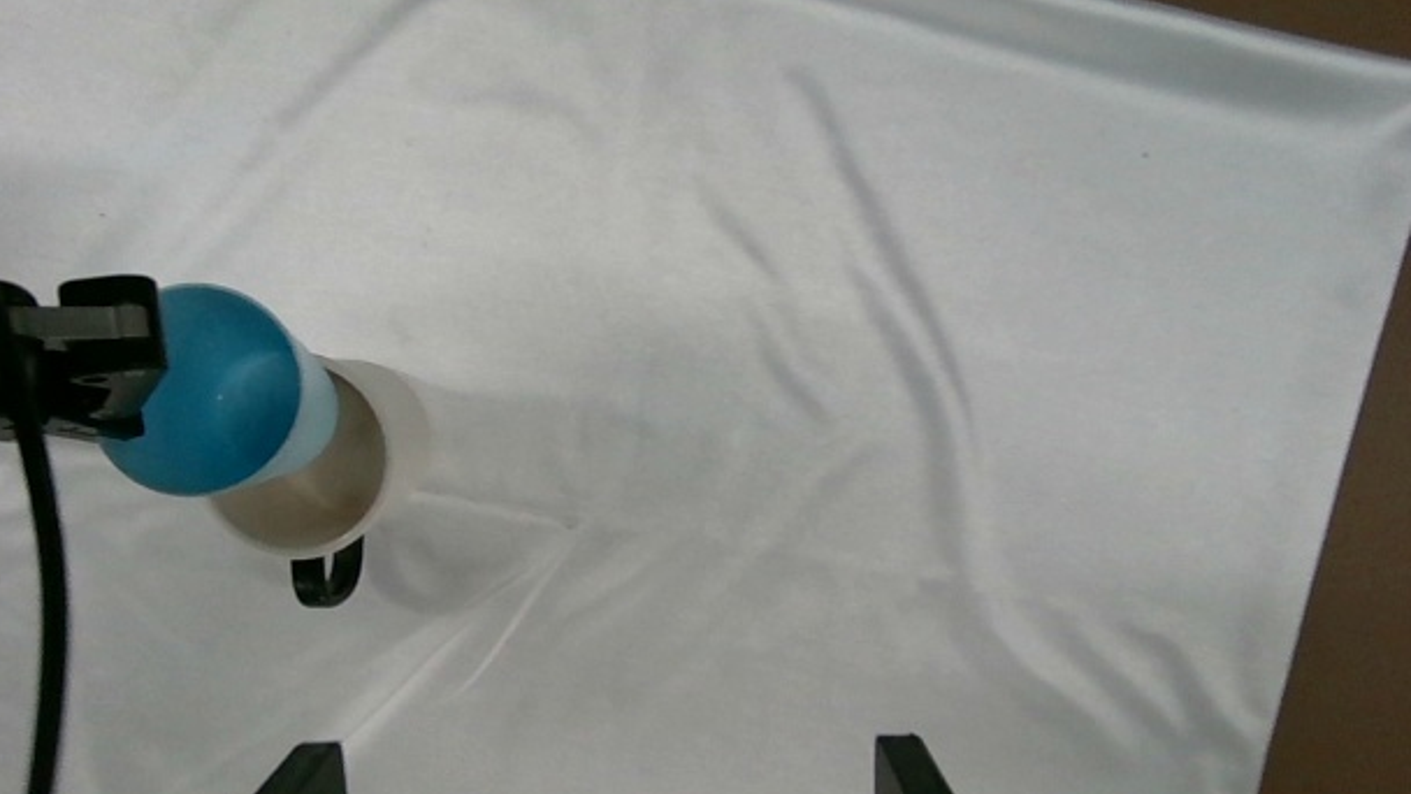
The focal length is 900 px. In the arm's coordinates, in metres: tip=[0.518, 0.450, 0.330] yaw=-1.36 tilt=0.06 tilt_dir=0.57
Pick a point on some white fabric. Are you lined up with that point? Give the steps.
White fabric: pixel (883, 309)
Where the gripper would land: (662, 498)
Error right in the image ≈ 0.122 m
Error up in the image ≈ 0.102 m
Image right, in the arm's axes = (cos(yaw), sin(yaw)) = (cos(-1.36), sin(-1.36)) = (0.209, -0.978)
Image up, in the arm's axes = (-sin(yaw), cos(yaw)) = (0.978, 0.209)
Move = error right × image right + error up × image up = 0.122 × (0.209, -0.978) + 0.102 × (0.978, 0.209) = (0.125, -0.098) m
Goal = tip + move = (0.518, 0.450) + (0.125, -0.098) = (0.643, 0.352) m
Distance to move = √(0.125² + (-0.098)²) = 0.159 m
Lined up (within 0.02 m)? 0.159 ≥ 0.02, so no
